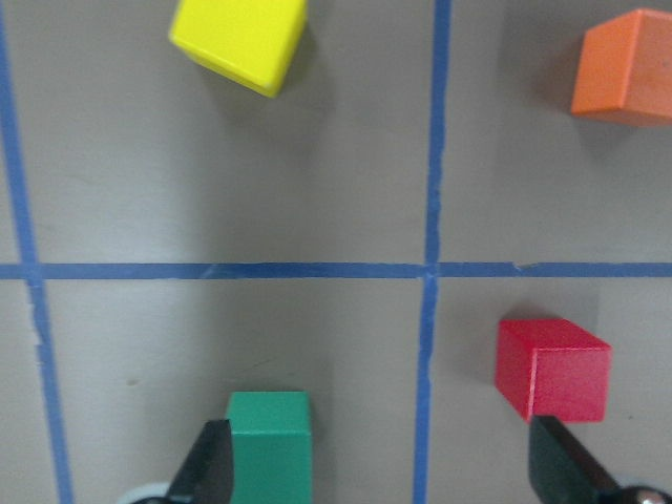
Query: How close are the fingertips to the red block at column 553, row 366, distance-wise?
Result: 164 mm, roughly.
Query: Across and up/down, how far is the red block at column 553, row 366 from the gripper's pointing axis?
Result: It's 110 mm to the right and 21 mm down.
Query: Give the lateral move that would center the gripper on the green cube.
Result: Best guess: 54 mm to the left.
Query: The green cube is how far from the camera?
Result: The green cube sits about 282 mm away.
